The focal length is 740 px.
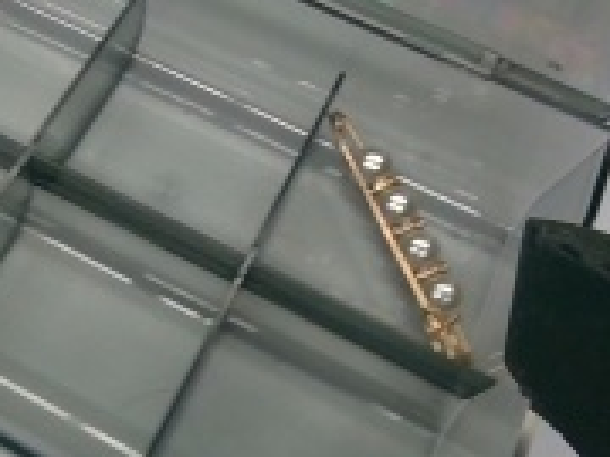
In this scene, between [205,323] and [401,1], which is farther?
[401,1]

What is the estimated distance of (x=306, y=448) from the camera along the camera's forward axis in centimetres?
17.9

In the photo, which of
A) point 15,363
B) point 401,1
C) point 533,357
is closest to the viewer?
point 533,357

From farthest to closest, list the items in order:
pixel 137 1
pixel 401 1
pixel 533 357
1. pixel 401 1
2. pixel 137 1
3. pixel 533 357

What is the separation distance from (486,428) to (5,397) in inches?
4.27

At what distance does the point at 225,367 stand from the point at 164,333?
0.02 m

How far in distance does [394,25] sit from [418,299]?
6.9cm

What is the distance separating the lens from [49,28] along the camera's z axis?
0.684 ft

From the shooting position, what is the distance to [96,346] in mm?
176

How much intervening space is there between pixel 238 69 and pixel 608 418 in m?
0.15

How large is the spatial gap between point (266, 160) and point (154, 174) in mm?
31

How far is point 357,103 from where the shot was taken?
211 millimetres

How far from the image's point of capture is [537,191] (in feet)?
0.69

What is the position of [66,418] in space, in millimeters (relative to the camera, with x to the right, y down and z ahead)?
(-57, 45, 168)

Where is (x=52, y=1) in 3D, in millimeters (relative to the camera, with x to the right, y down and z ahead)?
(-75, -68, 210)

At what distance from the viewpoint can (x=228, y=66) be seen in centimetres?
21.3

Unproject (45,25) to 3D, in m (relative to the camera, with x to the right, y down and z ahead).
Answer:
(-0.077, -0.061, 0.208)

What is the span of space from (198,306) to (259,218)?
0.03 m

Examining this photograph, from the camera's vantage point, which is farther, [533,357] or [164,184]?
[164,184]

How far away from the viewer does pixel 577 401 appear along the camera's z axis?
92mm

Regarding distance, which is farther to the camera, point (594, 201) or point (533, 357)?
point (594, 201)

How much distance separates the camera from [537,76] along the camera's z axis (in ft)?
0.61

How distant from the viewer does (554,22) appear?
0.25 metres
